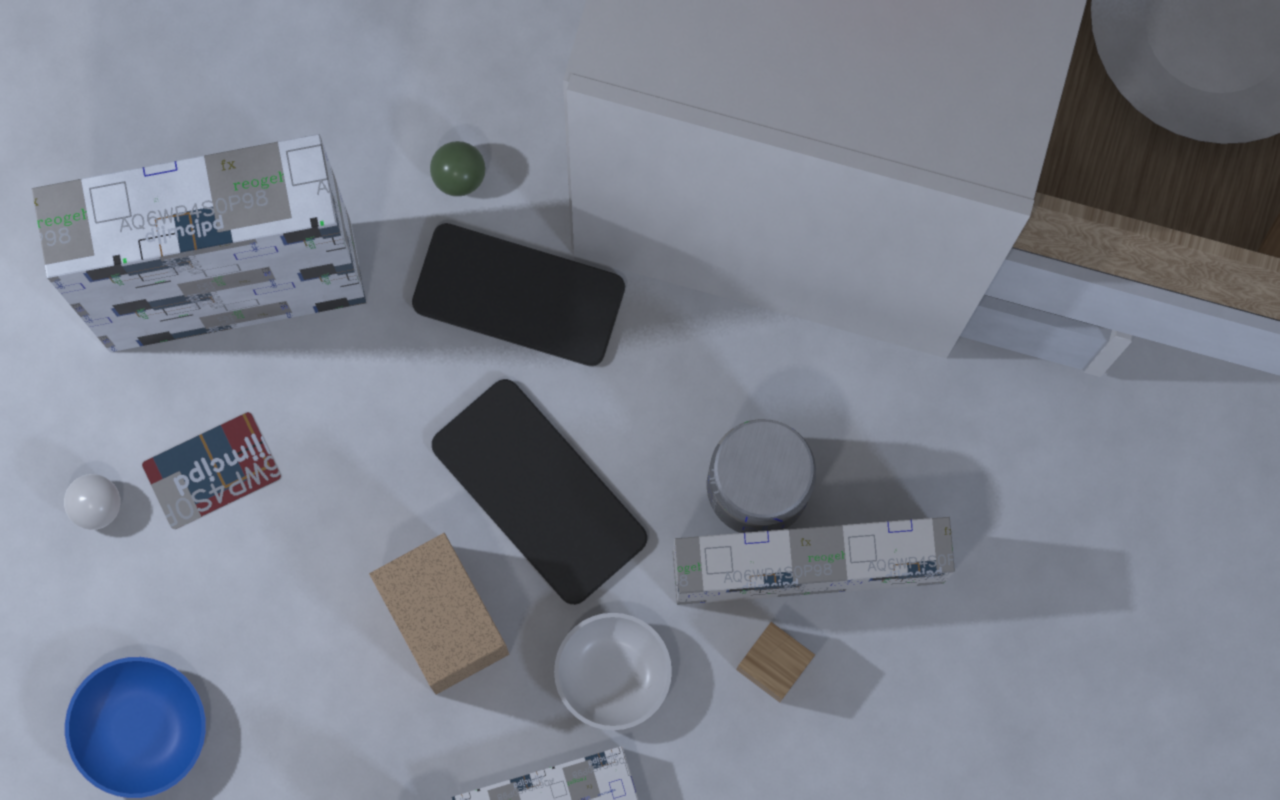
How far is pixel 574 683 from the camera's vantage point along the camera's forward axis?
8.153ft

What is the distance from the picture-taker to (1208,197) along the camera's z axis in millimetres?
2200

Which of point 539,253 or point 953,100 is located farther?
point 539,253

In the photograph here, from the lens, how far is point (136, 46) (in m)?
2.56

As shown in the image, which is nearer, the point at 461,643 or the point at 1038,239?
the point at 1038,239

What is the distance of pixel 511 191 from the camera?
2.55 meters

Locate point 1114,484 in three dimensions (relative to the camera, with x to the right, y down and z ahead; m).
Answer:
(0.338, 0.060, 2.518)

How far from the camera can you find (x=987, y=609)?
2503mm

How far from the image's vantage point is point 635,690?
2.49 metres

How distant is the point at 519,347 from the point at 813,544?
26.9cm

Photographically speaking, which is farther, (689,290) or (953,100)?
(689,290)

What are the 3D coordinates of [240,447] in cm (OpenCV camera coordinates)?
(-28.4, 3.4, 251.5)

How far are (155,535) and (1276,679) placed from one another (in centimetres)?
80.0

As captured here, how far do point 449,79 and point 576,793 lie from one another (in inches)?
20.66

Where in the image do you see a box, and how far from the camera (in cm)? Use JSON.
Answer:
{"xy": [813, 560], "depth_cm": 241.9}

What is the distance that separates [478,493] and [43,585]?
31.4 cm

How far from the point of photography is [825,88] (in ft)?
6.70

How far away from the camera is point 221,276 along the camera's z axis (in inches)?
92.15

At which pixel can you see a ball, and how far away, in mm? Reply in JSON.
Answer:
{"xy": [92, 501], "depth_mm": 2469}
